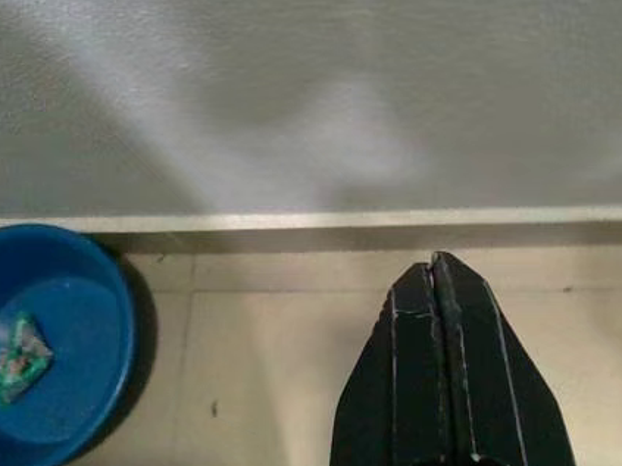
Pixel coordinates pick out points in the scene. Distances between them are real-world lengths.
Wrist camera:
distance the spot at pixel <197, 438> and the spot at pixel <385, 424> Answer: approx. 0.705m
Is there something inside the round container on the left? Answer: Yes, there is.
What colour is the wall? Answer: The wall is grey.
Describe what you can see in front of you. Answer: My black gripper points toward a pale tiled floor that meets a grey wall. On the left, partly out of view, is a round blue basin with a small green and clear crumpled item inside it.
